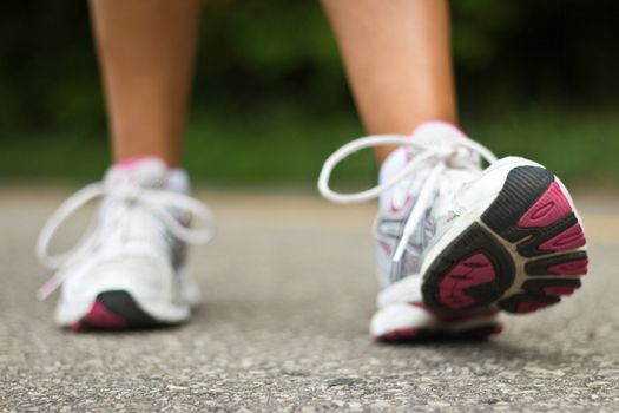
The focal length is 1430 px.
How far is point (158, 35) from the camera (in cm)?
113.6
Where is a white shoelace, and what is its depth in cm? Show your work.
Location: (420, 156)
Edges: (318, 189), (493, 156)
Size in the image = √((493 - 318)² + (189 - 156)²) = 178 px
Physical size ≈ 11.9 cm
Depth = focal length × physical size / size in the image = 1430 × 11.9 / 178 = 95.6 cm
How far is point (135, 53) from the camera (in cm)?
113.2
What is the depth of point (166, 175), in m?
1.14
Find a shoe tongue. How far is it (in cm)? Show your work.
Location: (139, 172)
Edges: (106, 172), (169, 171)
Size in the image = √((169 - 106)² + (172 - 171)²) = 63 px
Physical size ≈ 4.9 cm
Depth = focal length × physical size / size in the image = 1430 × 4.9 / 63 = 111.2 cm
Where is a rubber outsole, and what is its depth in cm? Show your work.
Location: (512, 251)
Edges: (432, 310), (571, 207)
Size in the image = √((571 - 432)² + (310 - 207)²) = 173 px
Physical size ≈ 10.5 cm
Depth = focal length × physical size / size in the image = 1430 × 10.5 / 173 = 86.8 cm
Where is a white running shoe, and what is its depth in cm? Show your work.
Location: (465, 235)
Edges: (321, 174), (578, 284)
Size in the image = √((578 - 321)² + (284 - 174)²) = 280 px
Physical size ≈ 17.6 cm
Depth = focal length × physical size / size in the image = 1430 × 17.6 / 280 = 89.9 cm
